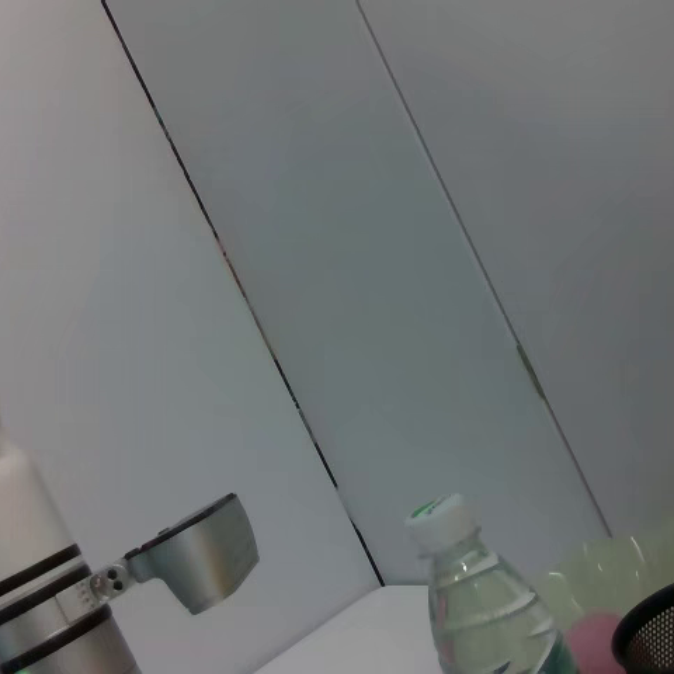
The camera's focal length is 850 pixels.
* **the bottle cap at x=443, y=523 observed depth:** 396 mm.
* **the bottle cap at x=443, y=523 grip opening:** 29 mm.
